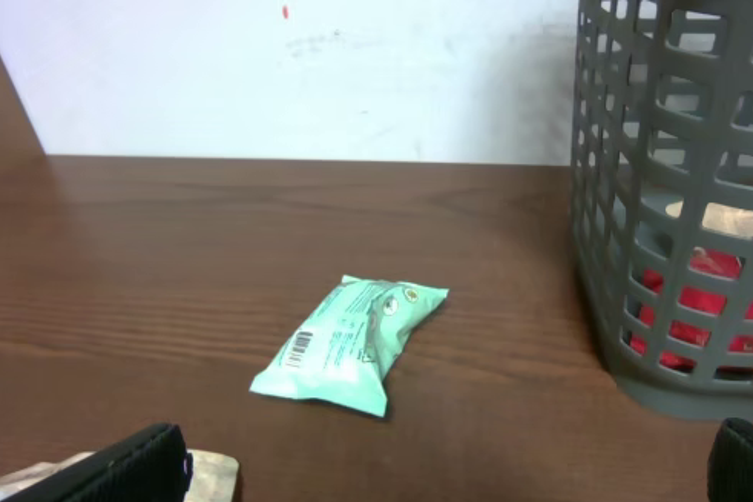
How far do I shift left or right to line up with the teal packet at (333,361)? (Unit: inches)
2.0 left
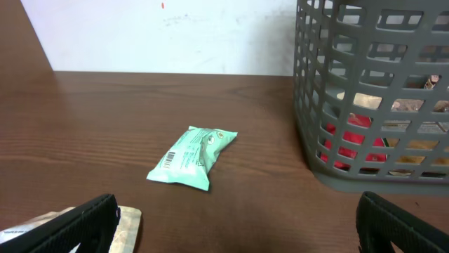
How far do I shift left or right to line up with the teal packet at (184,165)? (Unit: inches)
2.0 left
